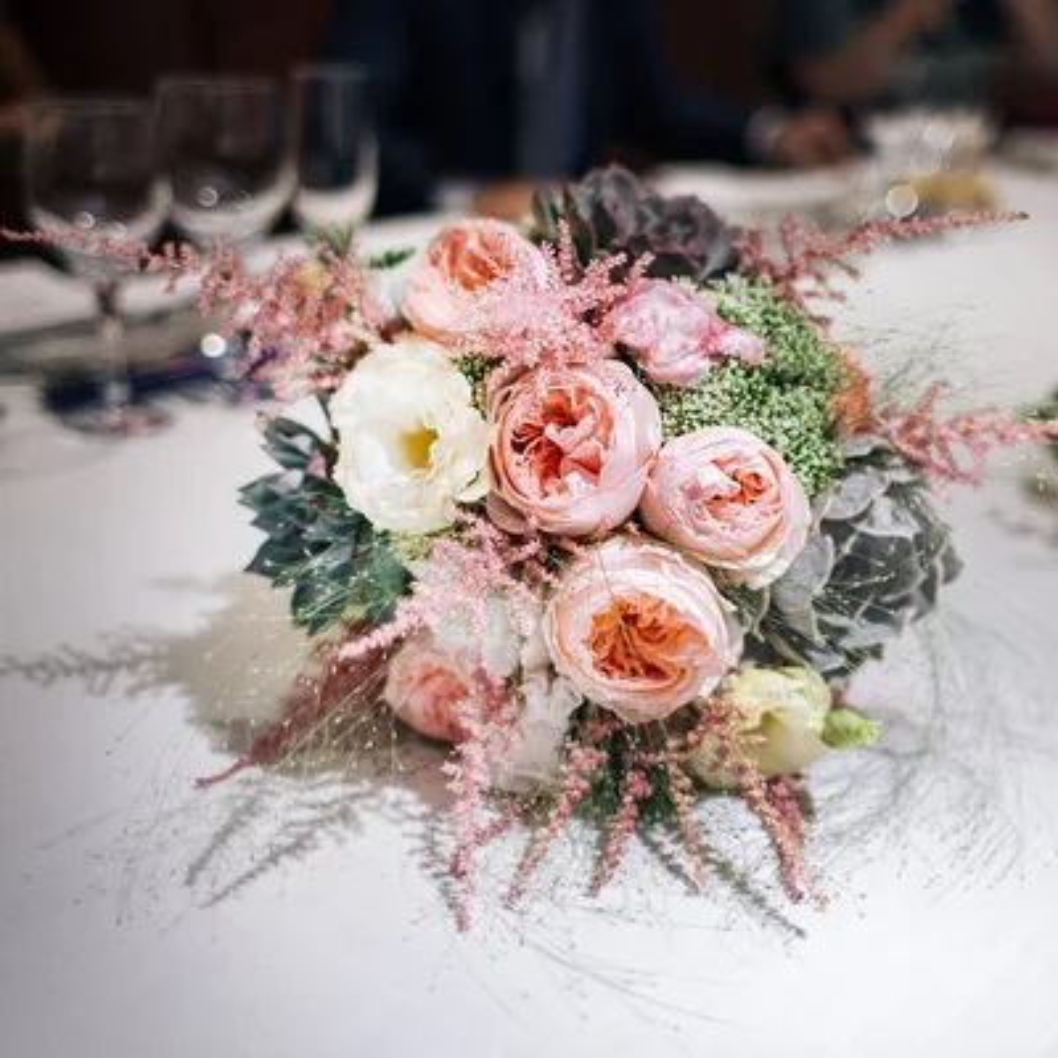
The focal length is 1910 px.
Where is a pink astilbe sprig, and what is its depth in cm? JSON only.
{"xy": [982, 435], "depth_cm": 70.6}
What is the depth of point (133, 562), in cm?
91.1
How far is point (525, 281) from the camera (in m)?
0.68
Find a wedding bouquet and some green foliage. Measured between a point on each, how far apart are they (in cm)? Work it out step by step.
Wedding bouquet: pixel (593, 511), depth ≈ 66.0 cm
Green foliage: pixel (318, 538), depth ≈ 70.1 cm
Difference across the image ≈ 10.6 cm
Depth difference = 70.1 − 66.0 = 4.1 cm
Straight-line distance = √(difference across the image² + depth difference²) = √(10.6² + 4.1²) = 11.4 cm
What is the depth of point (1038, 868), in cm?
71.3
